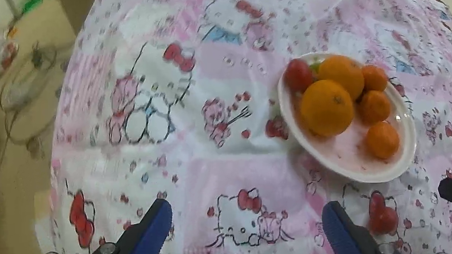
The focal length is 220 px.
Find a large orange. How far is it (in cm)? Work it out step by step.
Pixel: (326, 107)
Opposite edges: (305, 90), (347, 127)
Span in the image = √((347 − 305)² + (127 − 90)²) = 56 px
Physical span ≈ 5.9 cm
Distance from the camera = focal length × physical span ÷ span in the image = 220 × 5.9 ÷ 56 = 23.2 cm
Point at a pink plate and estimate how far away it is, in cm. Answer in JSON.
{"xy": [342, 154], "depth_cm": 24.5}
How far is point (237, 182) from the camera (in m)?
0.209
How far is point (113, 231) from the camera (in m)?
0.162
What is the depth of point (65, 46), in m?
0.889
